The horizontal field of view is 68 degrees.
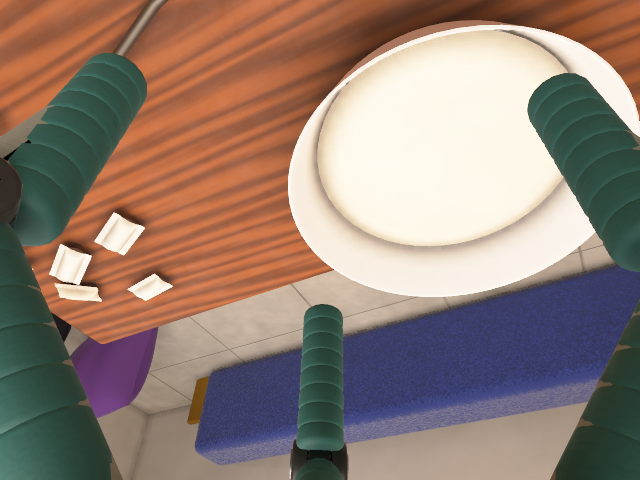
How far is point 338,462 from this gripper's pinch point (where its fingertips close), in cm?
7.8

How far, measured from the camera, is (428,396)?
79.16 inches

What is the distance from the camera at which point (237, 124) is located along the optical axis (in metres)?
0.730

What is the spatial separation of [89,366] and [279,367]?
3.004ft

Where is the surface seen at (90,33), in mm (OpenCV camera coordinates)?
(-309, -278, 635)

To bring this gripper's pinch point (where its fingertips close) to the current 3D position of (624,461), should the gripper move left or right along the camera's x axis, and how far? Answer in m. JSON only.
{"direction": "right", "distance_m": 0.031}

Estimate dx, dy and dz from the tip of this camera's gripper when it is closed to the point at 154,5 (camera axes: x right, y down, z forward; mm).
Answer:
(-211, -280, 463)

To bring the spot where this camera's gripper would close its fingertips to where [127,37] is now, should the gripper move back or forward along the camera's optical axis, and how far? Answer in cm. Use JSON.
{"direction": "forward", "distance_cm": 49.3}

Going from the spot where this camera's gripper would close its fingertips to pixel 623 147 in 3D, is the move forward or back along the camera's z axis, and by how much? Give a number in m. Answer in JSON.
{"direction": "back", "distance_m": 0.047}

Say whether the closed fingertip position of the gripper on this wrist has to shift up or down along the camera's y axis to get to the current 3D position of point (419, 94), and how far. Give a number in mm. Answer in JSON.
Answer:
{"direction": "up", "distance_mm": 167}

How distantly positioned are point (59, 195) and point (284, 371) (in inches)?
98.62

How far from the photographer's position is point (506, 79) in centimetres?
57.6

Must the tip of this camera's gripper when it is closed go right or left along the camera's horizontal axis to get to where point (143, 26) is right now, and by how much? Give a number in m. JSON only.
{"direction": "left", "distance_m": 0.233}

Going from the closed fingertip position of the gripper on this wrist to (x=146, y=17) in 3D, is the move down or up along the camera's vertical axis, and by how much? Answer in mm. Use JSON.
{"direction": "up", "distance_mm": 270}

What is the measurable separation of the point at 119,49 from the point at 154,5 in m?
0.084

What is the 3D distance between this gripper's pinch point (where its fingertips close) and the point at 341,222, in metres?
0.639

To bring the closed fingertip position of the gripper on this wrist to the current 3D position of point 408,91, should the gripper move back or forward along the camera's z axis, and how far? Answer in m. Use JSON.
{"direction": "forward", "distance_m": 0.460}

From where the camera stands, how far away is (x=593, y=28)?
24.07 inches

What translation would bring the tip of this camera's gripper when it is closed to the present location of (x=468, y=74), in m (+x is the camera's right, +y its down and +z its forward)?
(0.177, -0.186, 0.443)

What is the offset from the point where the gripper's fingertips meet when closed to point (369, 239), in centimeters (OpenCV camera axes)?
(8.0, 1.4, 66.7)
